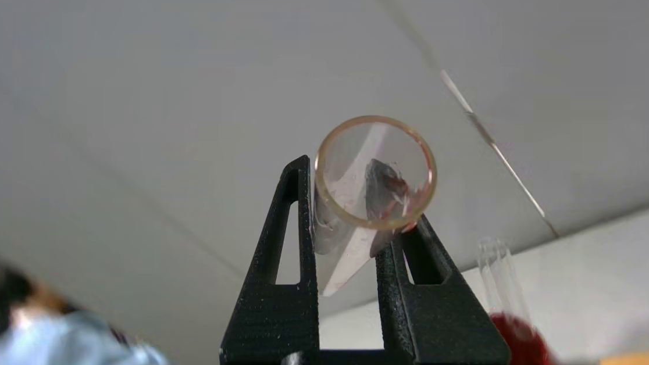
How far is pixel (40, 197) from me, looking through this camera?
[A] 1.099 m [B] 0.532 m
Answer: B
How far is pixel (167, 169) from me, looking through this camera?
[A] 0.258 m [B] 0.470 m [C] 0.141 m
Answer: B
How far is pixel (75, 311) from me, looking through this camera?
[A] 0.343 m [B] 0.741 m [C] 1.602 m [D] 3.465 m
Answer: B
